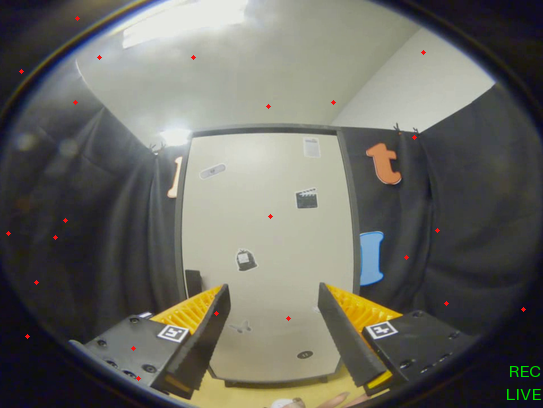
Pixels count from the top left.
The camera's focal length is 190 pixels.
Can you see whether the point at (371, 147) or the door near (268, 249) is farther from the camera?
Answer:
the point at (371, 147)
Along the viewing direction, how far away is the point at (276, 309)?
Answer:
approximately 0.31 m
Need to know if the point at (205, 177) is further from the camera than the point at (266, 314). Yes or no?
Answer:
yes
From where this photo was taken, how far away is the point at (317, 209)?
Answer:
approximately 0.37 m
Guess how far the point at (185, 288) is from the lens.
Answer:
approximately 0.31 m
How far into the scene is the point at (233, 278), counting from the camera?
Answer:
approximately 0.32 m
